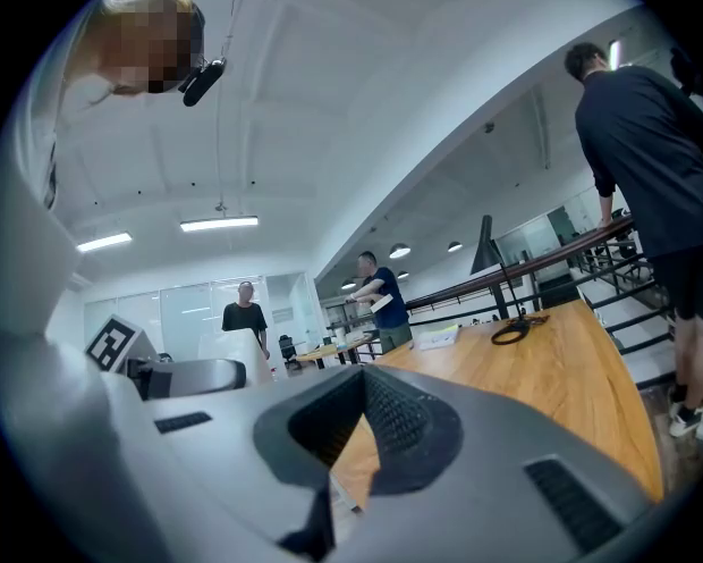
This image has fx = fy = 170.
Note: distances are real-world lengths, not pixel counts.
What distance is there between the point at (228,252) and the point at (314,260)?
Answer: ~1.89 meters
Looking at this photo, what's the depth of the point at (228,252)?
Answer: ~3.20 meters
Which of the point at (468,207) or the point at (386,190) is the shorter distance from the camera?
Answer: the point at (386,190)
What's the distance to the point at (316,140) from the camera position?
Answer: ~2.30 meters
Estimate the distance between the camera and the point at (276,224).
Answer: ~3.74 meters
